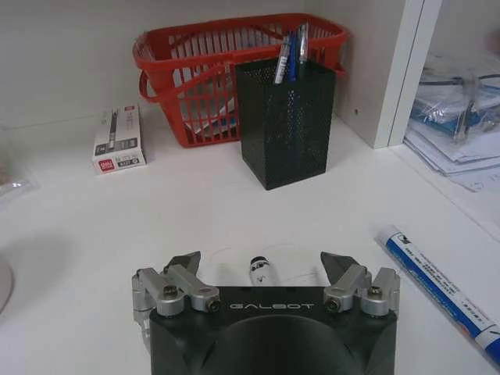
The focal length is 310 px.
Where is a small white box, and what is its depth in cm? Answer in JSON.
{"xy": [119, 138], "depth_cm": 38.2}
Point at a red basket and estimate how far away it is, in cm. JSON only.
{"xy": [212, 70], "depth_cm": 31.4}
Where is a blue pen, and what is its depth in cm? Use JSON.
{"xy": [439, 295], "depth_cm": 20.1}
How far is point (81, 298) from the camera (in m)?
0.233
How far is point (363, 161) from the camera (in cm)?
34.5
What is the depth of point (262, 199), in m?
0.307
